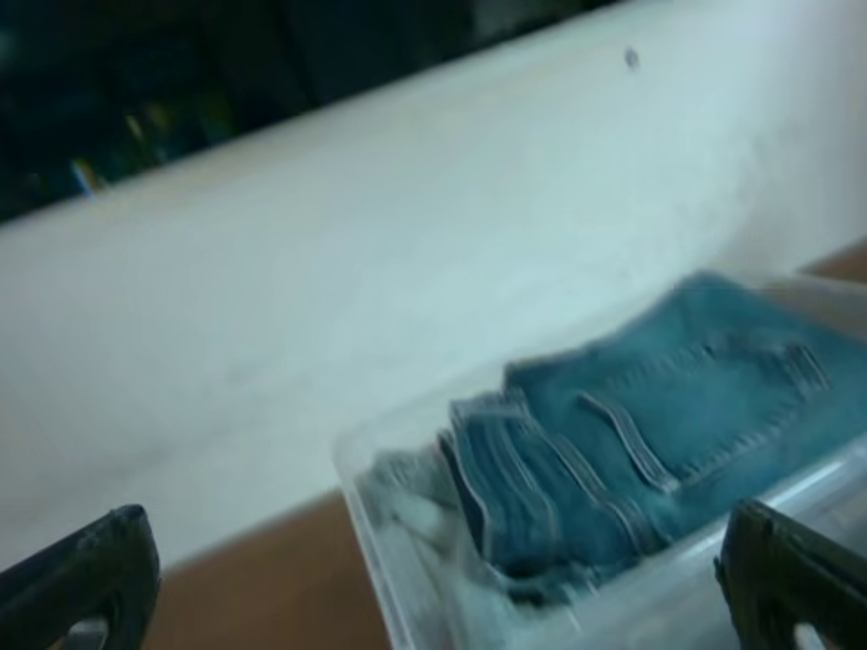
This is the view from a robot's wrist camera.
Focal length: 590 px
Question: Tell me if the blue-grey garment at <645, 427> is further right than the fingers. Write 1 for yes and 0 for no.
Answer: 1

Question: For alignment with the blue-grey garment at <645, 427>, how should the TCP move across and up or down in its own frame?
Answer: Shift 5.3in to the right and 6.4in down.

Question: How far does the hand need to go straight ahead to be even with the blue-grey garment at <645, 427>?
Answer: About 10.0in along the axis.

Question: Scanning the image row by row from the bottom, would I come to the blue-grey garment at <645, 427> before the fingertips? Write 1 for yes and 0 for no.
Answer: 0.

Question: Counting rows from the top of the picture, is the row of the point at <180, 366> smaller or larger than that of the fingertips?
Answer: The row number is smaller for the point at <180, 366>.

